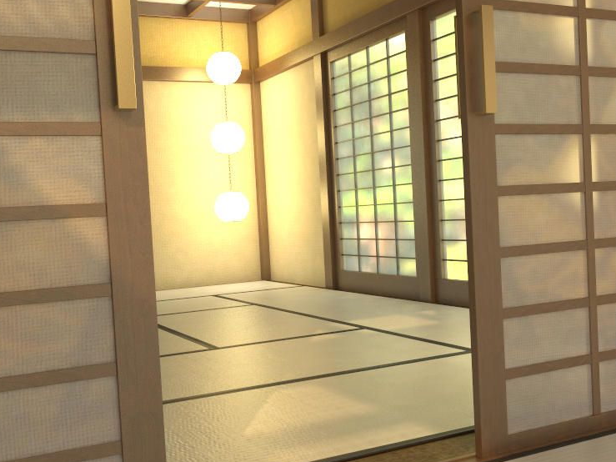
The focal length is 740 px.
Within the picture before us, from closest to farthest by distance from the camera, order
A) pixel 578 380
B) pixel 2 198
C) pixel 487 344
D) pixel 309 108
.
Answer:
pixel 2 198 < pixel 487 344 < pixel 578 380 < pixel 309 108

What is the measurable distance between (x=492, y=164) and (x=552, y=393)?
0.73m

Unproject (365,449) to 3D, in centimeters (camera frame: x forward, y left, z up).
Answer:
(227, -18, -67)

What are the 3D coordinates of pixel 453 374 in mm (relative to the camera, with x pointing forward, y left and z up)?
(3210, -630, -622)

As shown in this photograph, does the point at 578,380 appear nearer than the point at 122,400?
No

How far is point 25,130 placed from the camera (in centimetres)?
157

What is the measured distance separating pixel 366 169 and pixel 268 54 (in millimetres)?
2284

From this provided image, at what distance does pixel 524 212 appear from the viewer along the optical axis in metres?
2.23

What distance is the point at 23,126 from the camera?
156 centimetres

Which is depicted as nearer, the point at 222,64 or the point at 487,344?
the point at 487,344

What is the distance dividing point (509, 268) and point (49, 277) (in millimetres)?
1313

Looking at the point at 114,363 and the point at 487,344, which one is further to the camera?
the point at 487,344

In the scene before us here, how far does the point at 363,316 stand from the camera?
201 inches

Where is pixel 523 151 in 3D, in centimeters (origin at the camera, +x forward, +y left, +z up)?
(223, -64, 24)

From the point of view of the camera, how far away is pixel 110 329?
1.65 metres

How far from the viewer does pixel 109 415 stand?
1.65m

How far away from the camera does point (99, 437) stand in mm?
1641

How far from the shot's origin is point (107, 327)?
1.65 meters

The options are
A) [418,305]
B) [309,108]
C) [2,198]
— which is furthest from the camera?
[309,108]

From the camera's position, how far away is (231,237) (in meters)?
8.24

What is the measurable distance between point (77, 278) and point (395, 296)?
15.6ft

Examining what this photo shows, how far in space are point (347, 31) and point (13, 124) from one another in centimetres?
527

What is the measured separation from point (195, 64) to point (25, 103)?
21.9 feet
